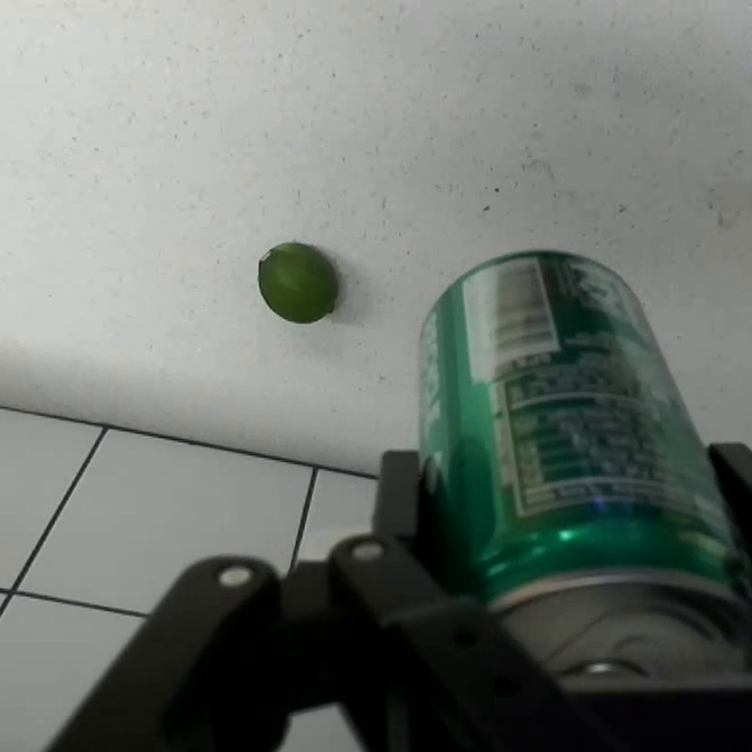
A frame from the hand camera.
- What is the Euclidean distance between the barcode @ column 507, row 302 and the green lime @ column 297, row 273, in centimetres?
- 48.4 cm.
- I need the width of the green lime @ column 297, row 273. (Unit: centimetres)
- 6.1 cm.
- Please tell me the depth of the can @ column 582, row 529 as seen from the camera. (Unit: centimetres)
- 12.4 cm.
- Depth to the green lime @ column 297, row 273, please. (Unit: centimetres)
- 63.9 cm.
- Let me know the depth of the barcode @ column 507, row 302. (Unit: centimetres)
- 17.3 cm.
